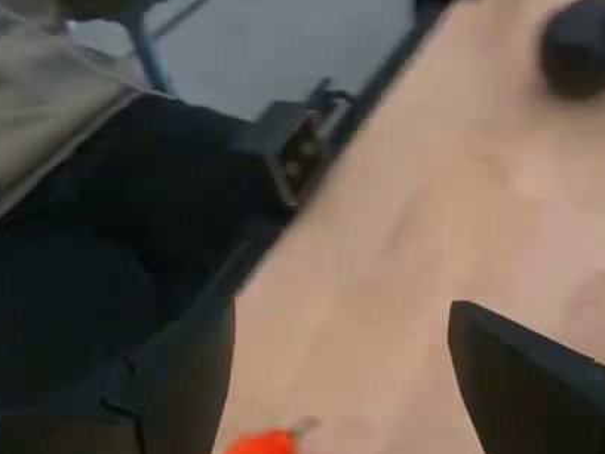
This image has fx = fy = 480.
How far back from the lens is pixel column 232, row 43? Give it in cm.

Relative to the camera, pixel column 232, row 43 sits at a depth of 204.8 cm.

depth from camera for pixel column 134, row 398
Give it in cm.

From the lens, pixel column 134, row 398 is about 6.2 cm away.

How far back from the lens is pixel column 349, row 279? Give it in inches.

Pixel column 349, row 279 sits 10.0 in from the camera.

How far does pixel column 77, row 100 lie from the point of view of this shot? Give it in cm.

In this image, the depth of pixel column 77, row 100 is roughly 42.8 cm.

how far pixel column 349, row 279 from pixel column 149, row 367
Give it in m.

distance from pixel column 349, row 279 to pixel column 149, row 367 is roughly 0.190 m

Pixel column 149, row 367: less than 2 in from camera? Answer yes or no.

No

